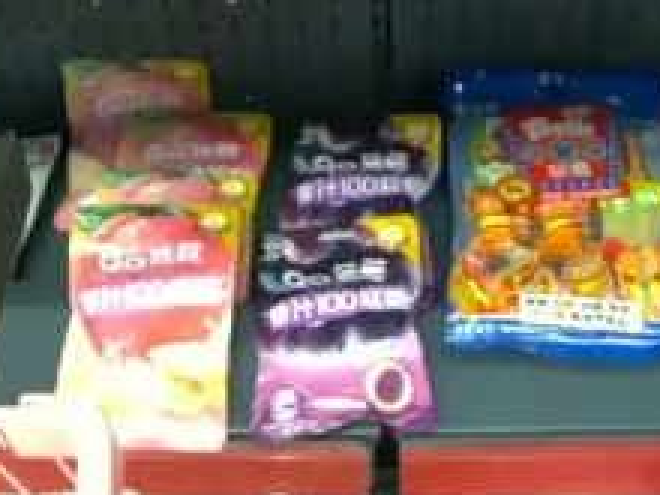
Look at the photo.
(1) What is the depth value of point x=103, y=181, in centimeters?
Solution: 69cm
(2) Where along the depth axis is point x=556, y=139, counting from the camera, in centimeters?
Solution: 67cm
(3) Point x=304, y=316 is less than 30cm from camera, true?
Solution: no
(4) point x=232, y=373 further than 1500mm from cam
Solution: no
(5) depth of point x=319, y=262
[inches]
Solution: 26in
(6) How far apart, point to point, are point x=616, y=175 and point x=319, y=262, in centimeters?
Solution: 21cm
